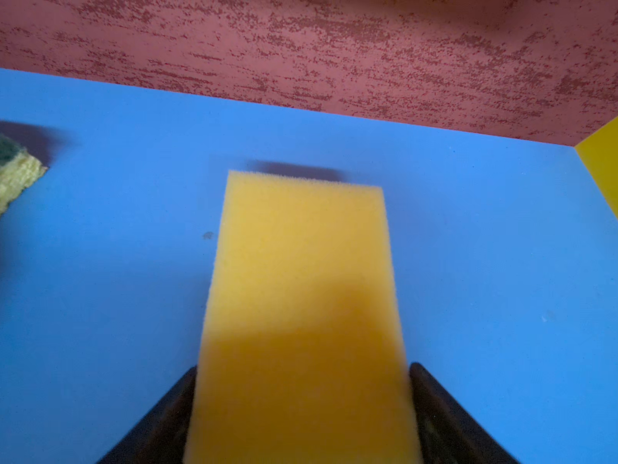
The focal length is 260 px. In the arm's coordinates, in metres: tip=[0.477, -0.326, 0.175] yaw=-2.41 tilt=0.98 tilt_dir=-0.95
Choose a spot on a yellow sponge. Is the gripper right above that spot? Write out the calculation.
Yellow sponge: at (304, 387)
Where the gripper would land: (302, 381)
Gap right in the image: about -0.002 m
Gap up in the image: about -0.002 m
Image right, in the arm's axes = (cos(yaw), sin(yaw)) = (cos(-2.41), sin(-2.41)) = (-0.744, -0.668)
Image up, in the arm's axes = (-sin(yaw), cos(yaw)) = (0.668, -0.744)
Move = gap right * image right + gap up * image up = -0.002 * (-0.744, -0.668) + (-0.002) * (0.668, -0.744) = (0.000, 0.003) m
New position = tip + move = (0.477, -0.326) + (0.000, 0.003) = (0.477, -0.323) m
Length of the move = sqrt(0.000^2 + 0.003^2) = 0.003 m
Lined up (within 0.02 m)? 0.003 < 0.02, so yes
